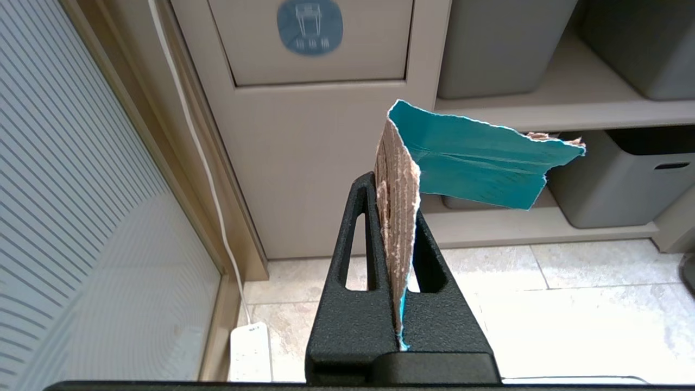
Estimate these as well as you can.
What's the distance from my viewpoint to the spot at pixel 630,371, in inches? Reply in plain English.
Along the camera's viewing axis, the spot at pixel 630,371 is 32.5 inches out.
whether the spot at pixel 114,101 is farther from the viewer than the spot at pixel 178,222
No
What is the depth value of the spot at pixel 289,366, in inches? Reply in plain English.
From where the picture was taken, the spot at pixel 289,366 is about 34.7 inches away.
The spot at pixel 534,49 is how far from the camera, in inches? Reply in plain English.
In camera coordinates, the spot at pixel 534,49 has a depth of 28.2 inches.
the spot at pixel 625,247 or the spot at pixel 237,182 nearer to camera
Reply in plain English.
Of the spot at pixel 625,247 and the spot at pixel 237,182, nearest the camera position is the spot at pixel 237,182.
